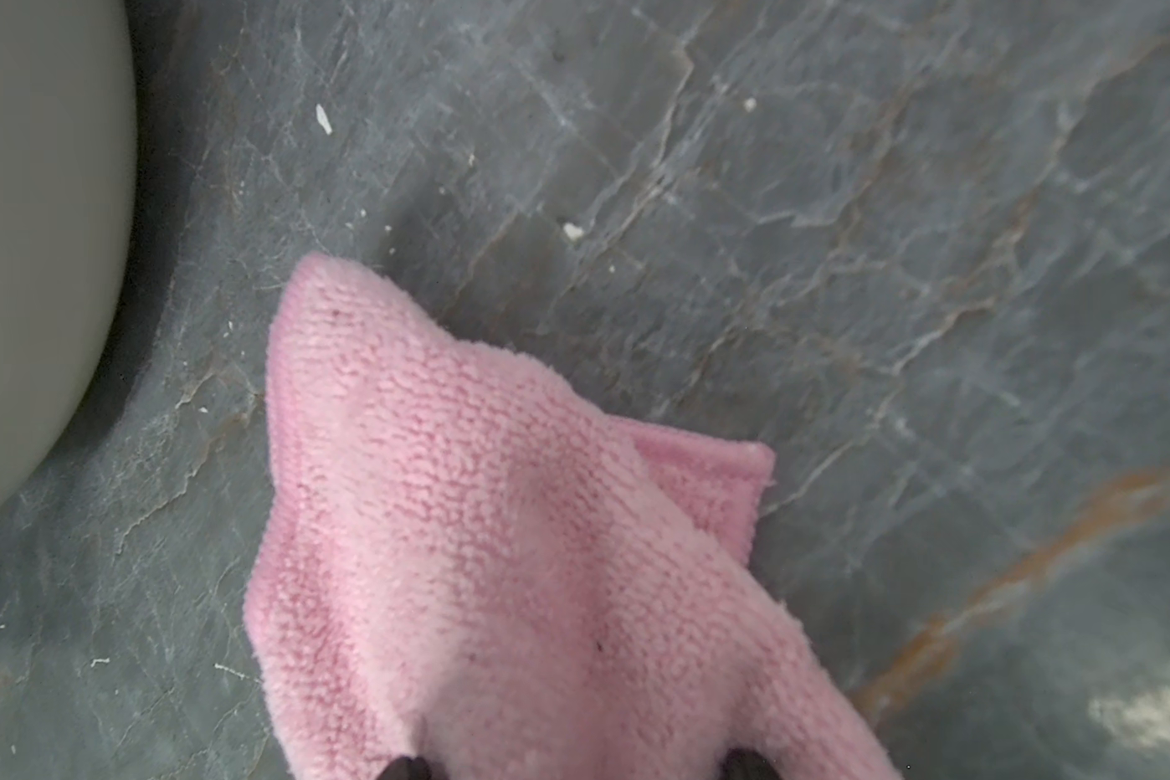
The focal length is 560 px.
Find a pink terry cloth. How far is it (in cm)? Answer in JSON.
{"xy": [511, 613], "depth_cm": 9.4}
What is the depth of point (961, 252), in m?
0.084
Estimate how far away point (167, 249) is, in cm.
18.2
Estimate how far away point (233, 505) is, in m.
0.172
